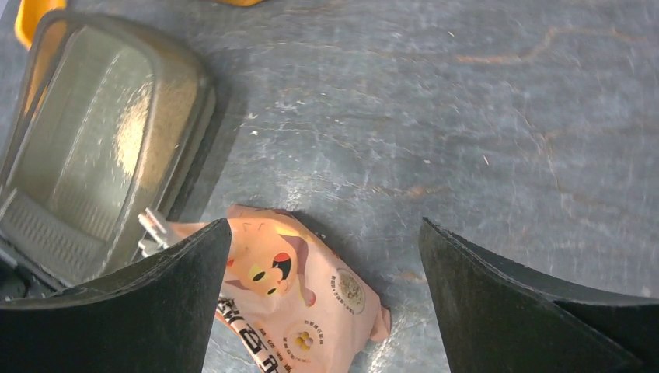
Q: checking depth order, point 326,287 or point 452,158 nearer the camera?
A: point 326,287
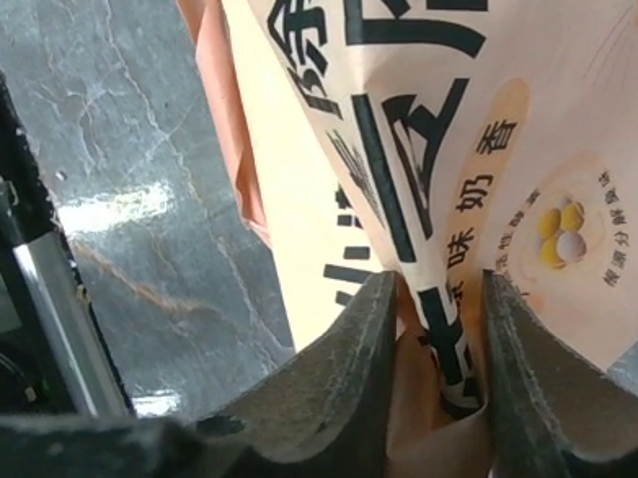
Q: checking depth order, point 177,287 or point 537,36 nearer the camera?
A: point 537,36
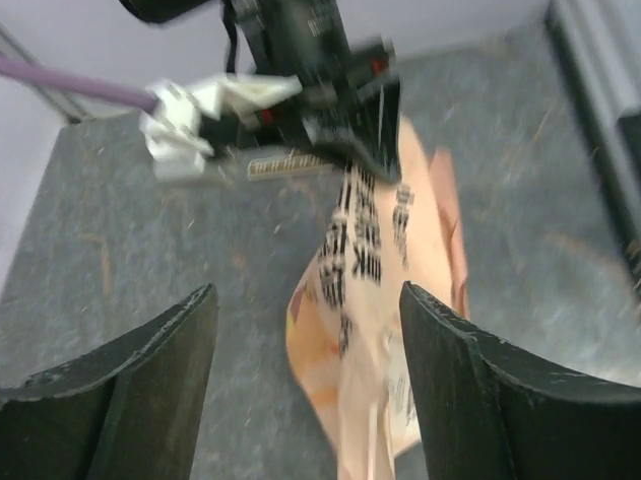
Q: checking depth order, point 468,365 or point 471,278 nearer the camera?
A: point 468,365
